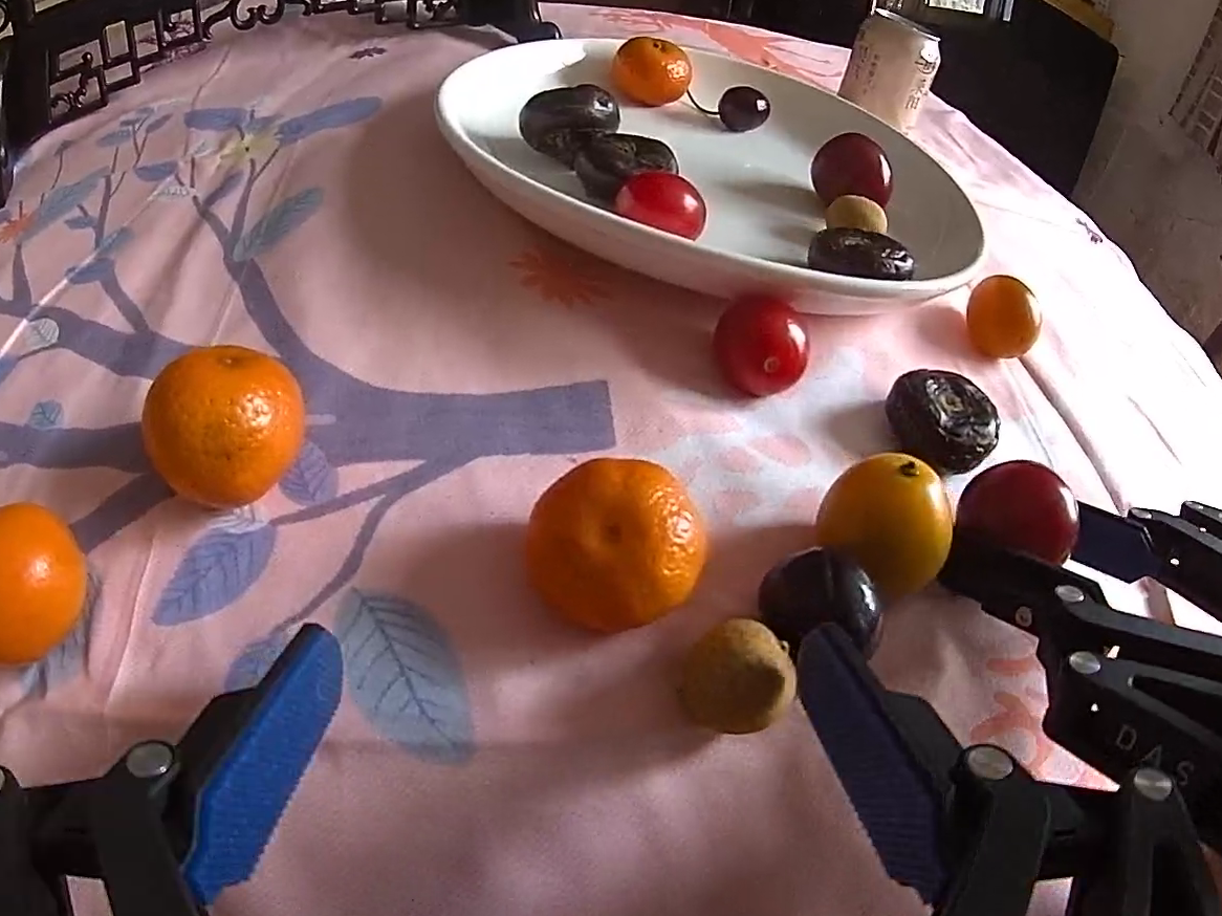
The answer for where the cherry tomato at x=762, y=344 is vertically in the image relative to the tangerine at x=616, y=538 is up.
Compared with the cherry tomato at x=762, y=344, the white plate at x=750, y=178 is, in distance from the camera, farther.
toward the tangerine, the camera-relative depth direction for the white plate at x=750, y=178: closer
Along the image's vertical axis, the tangerine is displaced from the white plate at x=750, y=178 in this direction: down.
